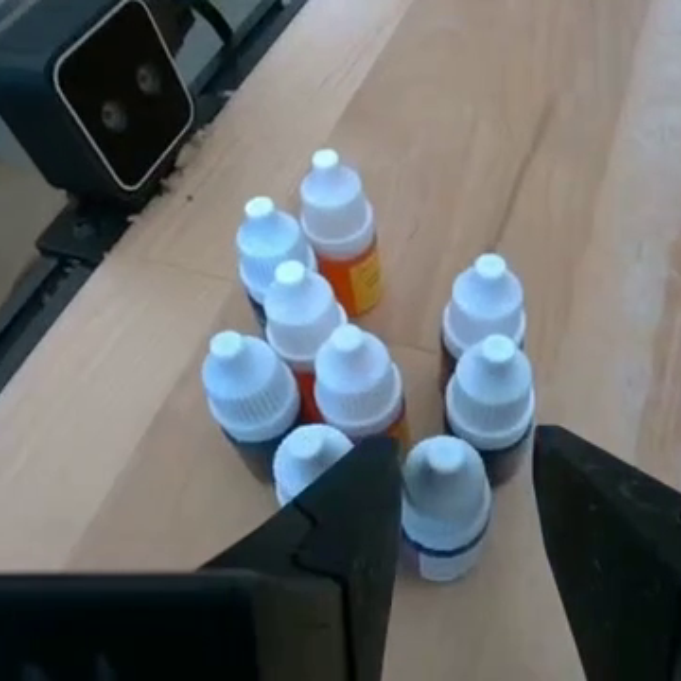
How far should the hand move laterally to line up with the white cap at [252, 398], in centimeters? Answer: Maybe 4.0 centimeters left.
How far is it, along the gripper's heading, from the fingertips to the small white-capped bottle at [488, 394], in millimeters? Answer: The small white-capped bottle at [488, 394] is 7 millimeters ahead.
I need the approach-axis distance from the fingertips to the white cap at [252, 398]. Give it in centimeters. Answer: I'd say 1.0 centimeters.
